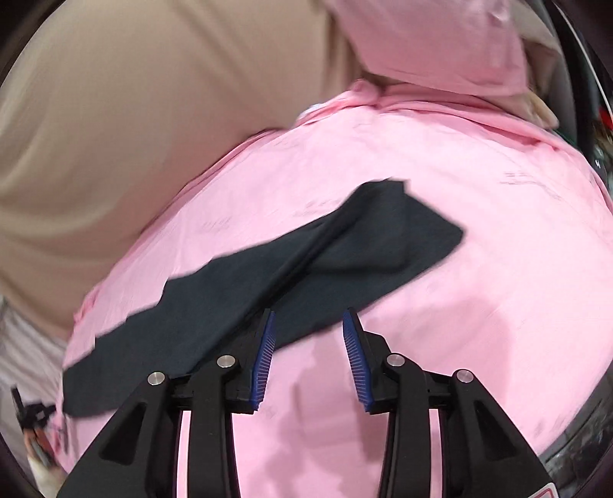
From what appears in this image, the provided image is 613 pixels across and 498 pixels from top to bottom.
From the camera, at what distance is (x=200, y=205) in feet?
1.493

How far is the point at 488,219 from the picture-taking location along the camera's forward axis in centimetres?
15.7

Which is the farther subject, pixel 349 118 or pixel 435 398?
pixel 349 118

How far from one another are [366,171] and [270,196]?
0.145 metres

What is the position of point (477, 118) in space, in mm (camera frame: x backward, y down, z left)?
(-258, -221, -269)

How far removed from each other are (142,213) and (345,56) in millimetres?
664

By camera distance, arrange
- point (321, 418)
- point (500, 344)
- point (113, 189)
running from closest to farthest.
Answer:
point (500, 344), point (321, 418), point (113, 189)

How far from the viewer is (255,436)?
137 millimetres

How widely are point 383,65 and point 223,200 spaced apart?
15.12 inches

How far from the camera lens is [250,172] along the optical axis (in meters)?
0.422

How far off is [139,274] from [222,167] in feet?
1.065

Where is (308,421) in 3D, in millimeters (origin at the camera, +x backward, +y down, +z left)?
(-133, 111, 1)

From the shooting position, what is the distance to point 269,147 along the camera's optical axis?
17.83 inches

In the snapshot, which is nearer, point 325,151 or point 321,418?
point 321,418

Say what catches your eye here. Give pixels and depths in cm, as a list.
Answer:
- strip (307, 268): 20.8 cm

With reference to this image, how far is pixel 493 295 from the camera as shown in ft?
0.407

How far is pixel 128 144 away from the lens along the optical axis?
37.4 centimetres

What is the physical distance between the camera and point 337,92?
0.452 metres
